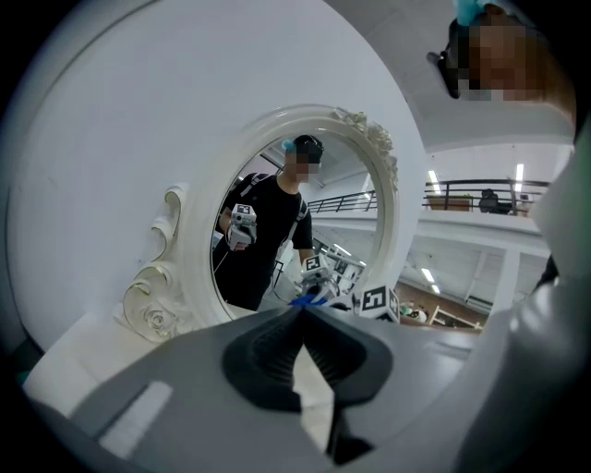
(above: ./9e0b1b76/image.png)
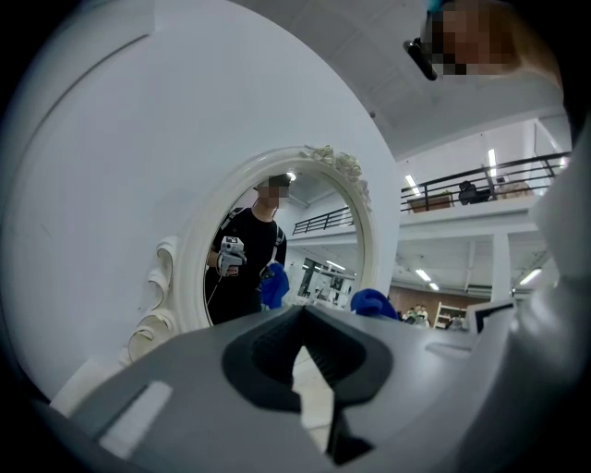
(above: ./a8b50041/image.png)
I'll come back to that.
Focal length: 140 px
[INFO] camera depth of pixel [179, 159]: 0.203 m
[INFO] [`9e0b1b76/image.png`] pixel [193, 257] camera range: 0.192 m
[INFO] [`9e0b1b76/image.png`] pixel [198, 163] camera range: 0.186 m
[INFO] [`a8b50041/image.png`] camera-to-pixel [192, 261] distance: 0.207 m
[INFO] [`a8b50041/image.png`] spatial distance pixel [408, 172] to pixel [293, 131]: 5.512 m
